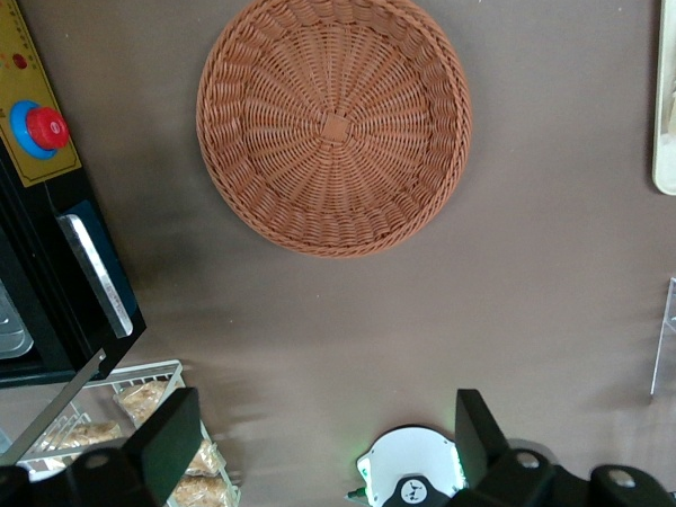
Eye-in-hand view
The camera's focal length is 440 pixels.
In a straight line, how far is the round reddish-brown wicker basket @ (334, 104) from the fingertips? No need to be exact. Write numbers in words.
Forty centimetres
